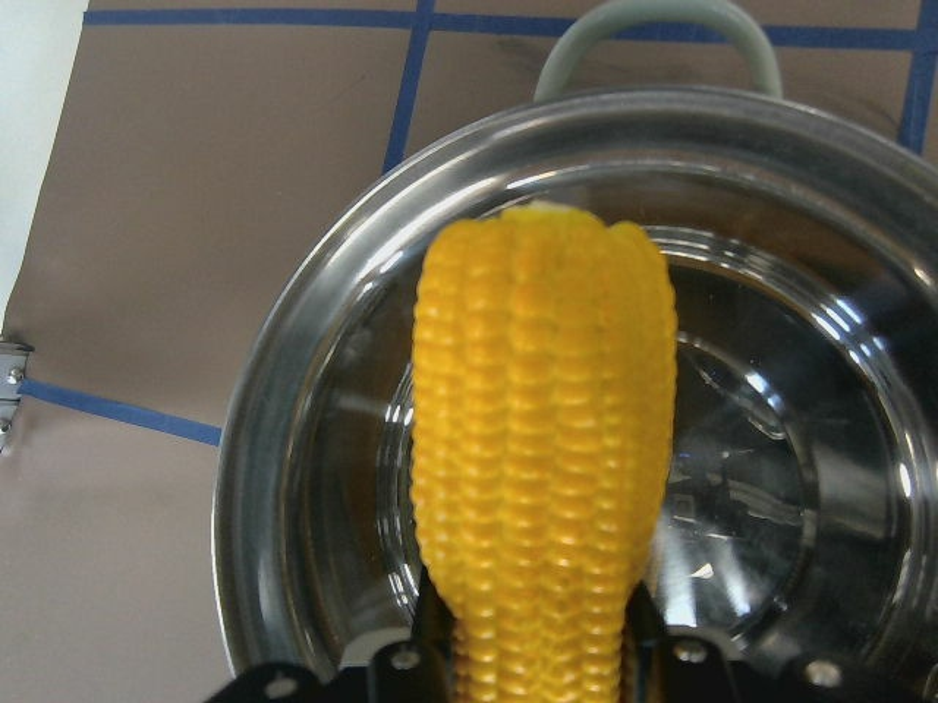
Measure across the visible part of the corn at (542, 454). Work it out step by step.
True size ≈ 4.8 cm
Edges: (414, 453), (669, 456)
Size in pixels = √((669 - 414)² + (456 - 453)²) = 255 px
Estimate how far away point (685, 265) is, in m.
0.24
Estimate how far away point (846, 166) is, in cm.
18.1
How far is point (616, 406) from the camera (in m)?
0.12
